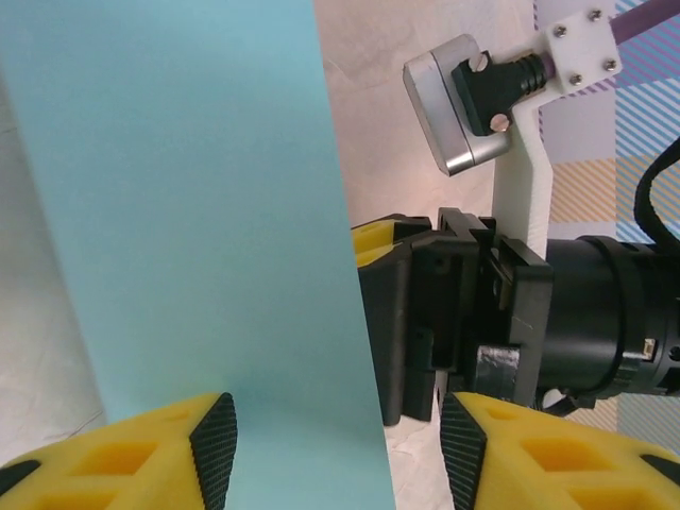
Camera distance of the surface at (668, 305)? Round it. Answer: It's 14 cm away.
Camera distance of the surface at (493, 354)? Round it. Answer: It's 12 cm away.
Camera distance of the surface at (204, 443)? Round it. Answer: It's 7 cm away.
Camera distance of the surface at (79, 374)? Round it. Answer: It's 13 cm away.
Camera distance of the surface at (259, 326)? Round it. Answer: It's 10 cm away.
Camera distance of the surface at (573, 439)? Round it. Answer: It's 7 cm away.
